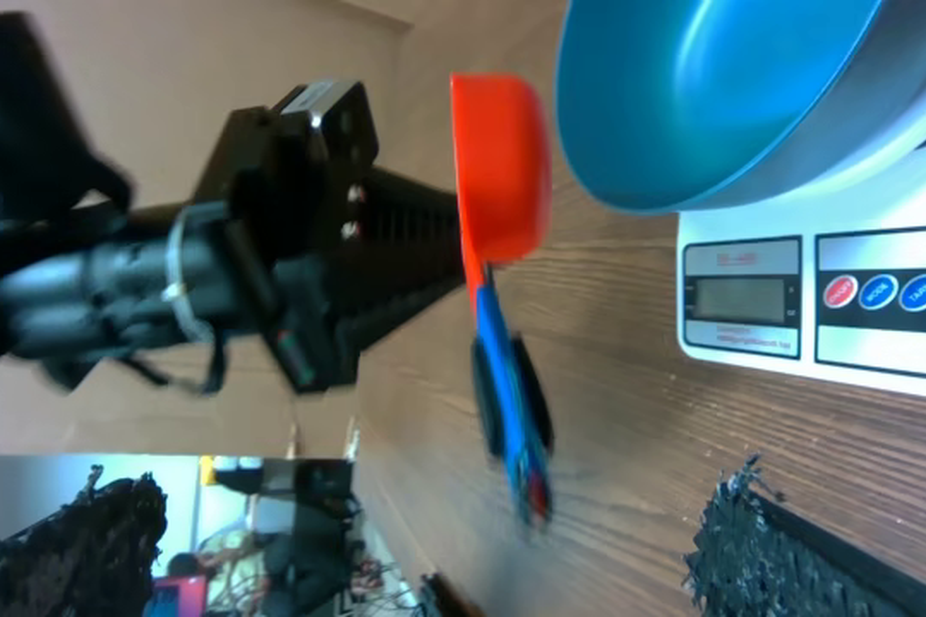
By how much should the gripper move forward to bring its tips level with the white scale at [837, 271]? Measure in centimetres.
approx. 14.5 centimeters
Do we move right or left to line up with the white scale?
right
